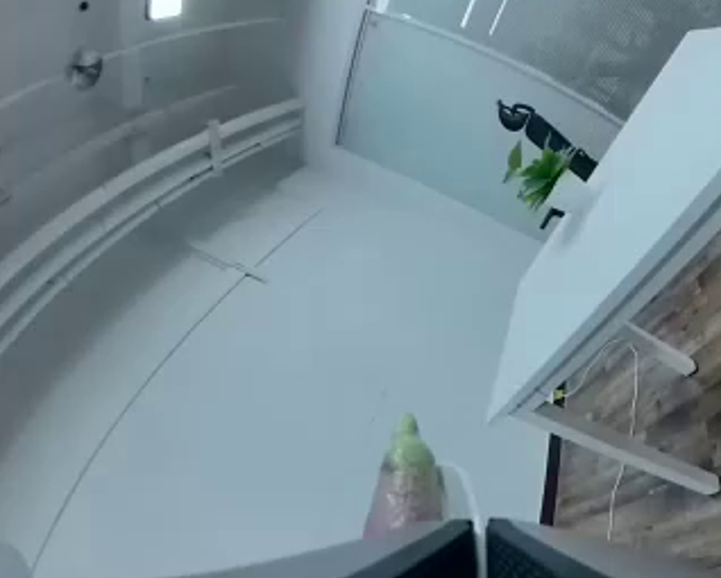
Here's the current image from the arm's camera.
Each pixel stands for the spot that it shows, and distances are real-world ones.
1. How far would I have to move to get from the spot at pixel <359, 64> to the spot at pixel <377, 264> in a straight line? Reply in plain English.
Just about 1.45 meters.
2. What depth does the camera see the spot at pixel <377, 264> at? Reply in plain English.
The camera is 2.32 meters from the spot at pixel <377, 264>.
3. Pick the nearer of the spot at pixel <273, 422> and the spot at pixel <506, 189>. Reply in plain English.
Should be the spot at pixel <273, 422>.
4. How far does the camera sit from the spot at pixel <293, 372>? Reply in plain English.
1.76 meters or so.
